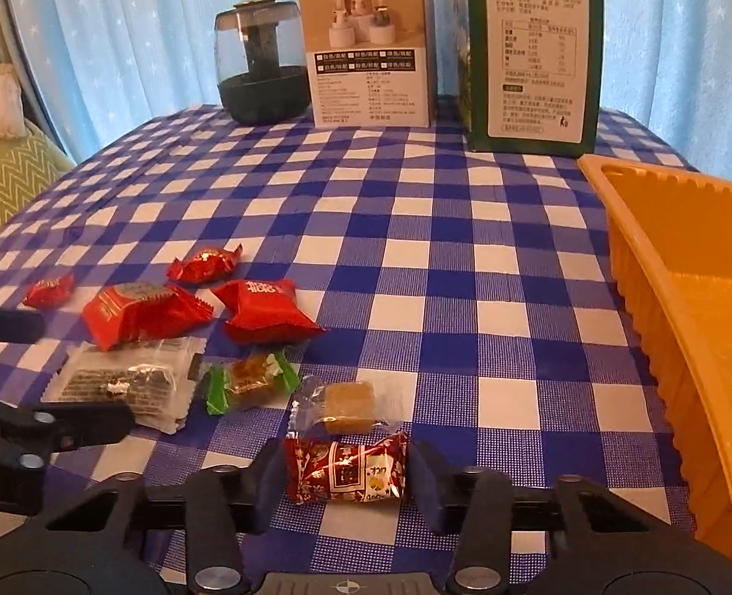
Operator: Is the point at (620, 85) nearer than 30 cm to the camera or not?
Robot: Nope.
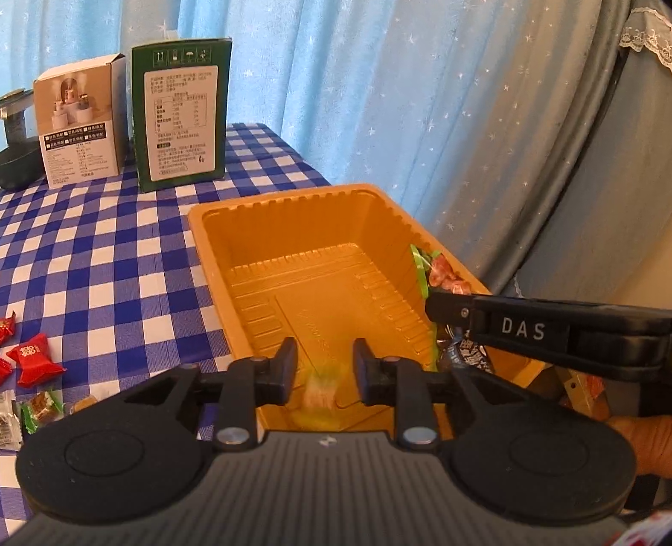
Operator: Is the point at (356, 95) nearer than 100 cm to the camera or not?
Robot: Yep.
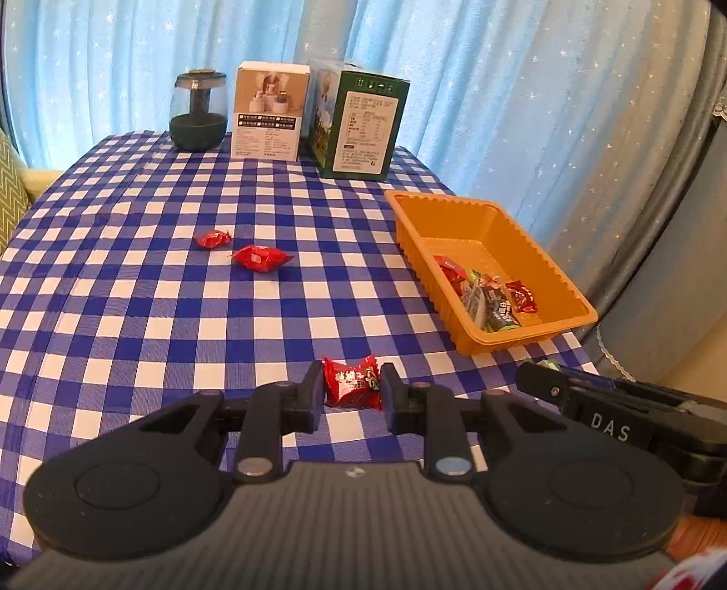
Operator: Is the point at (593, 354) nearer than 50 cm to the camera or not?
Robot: Nope.
